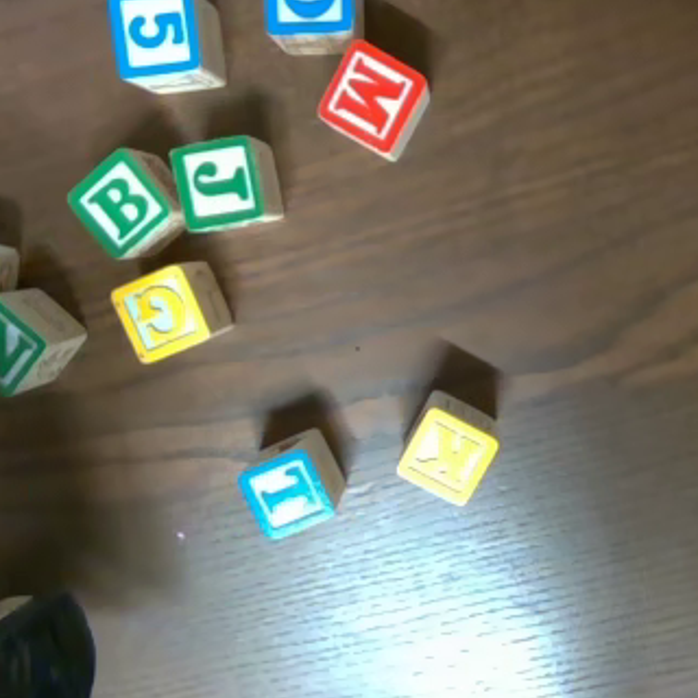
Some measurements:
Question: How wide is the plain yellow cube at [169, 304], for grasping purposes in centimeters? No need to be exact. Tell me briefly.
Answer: Just about 4cm.

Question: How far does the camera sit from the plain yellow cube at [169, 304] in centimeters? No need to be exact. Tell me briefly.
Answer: Maybe 27cm.

